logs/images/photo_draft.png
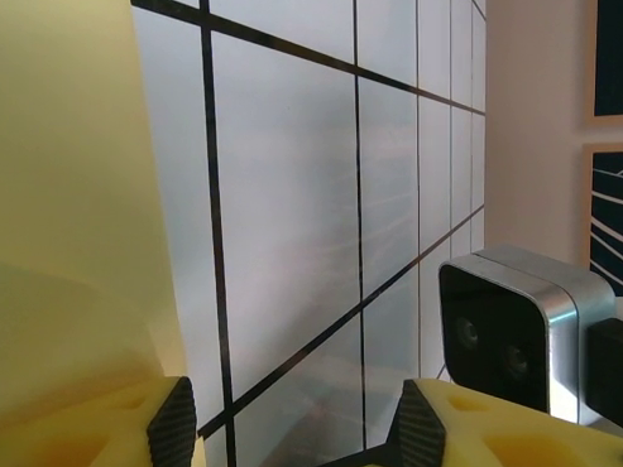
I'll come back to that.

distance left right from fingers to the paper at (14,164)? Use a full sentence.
The lateral move that lines the hand up with the paper at (14,164) is 4.3 cm left.
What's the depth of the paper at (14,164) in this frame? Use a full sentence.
The paper at (14,164) has a depth from the camera of 7.6 cm.
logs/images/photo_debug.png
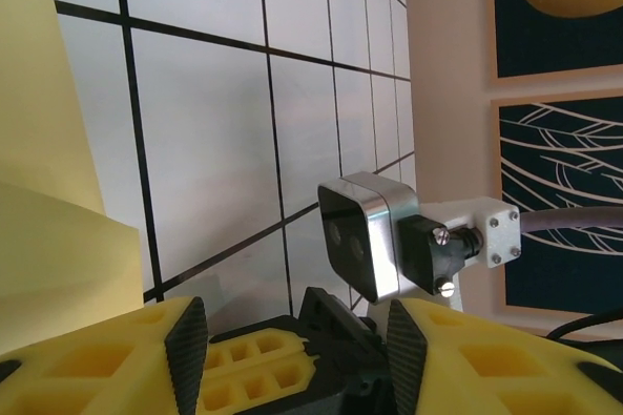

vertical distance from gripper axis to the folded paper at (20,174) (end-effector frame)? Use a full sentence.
In the end effector frame, the vertical misalignment between the approach axis and the folded paper at (20,174) is 2.0 cm up.
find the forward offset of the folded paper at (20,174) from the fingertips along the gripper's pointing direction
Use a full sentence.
The approach depth from the fingertips to the folded paper at (20,174) is about 3.2 cm.
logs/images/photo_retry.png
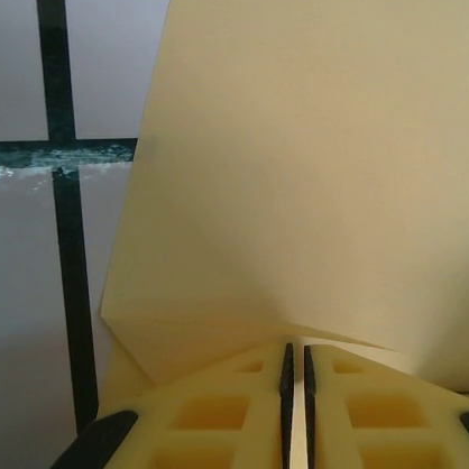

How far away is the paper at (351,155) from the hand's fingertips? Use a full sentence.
The separation between the fingertips and the paper at (351,155) measures 4.9 cm.
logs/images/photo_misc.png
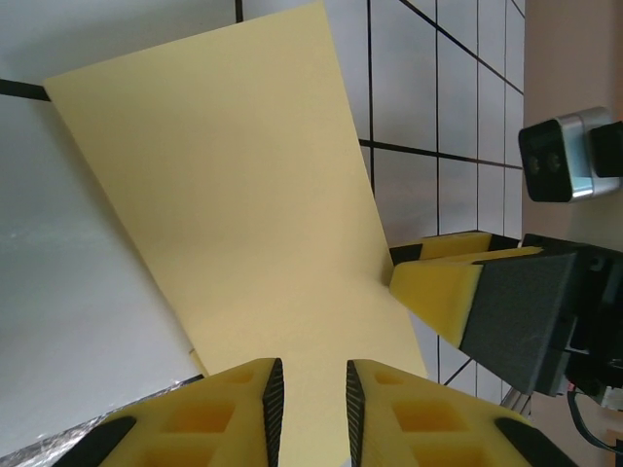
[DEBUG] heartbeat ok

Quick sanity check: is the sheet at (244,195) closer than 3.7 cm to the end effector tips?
No
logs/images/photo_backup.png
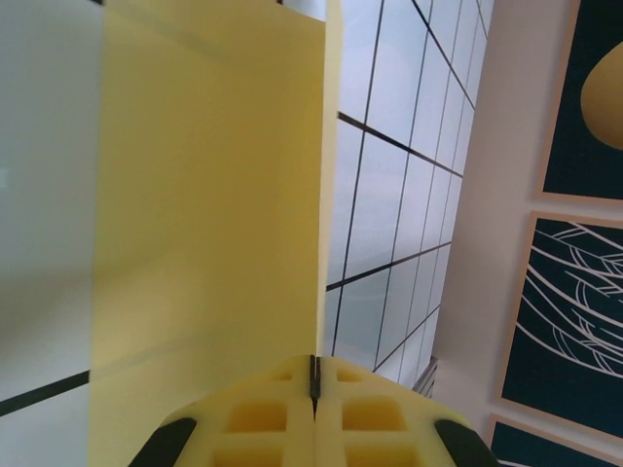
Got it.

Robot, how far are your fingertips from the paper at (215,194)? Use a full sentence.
The paper at (215,194) is located 7.5 cm from the end effector's fingertips.
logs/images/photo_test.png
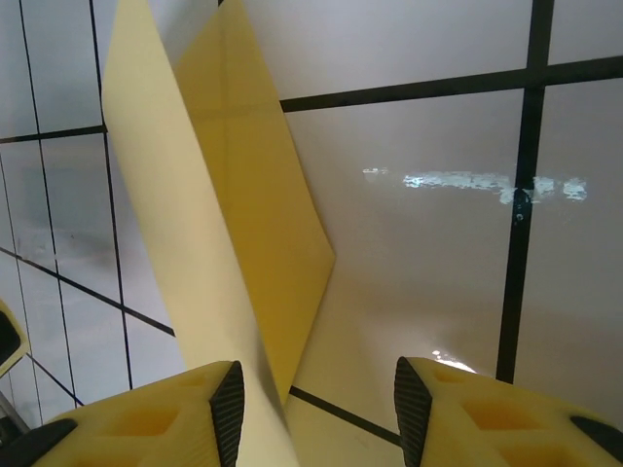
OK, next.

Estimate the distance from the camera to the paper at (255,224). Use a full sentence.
Looking through the camera, the paper at (255,224) is about 13.7 cm away.
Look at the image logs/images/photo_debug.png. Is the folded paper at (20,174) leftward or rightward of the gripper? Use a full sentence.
In the photo, the folded paper at (20,174) is found to the left of the gripper.
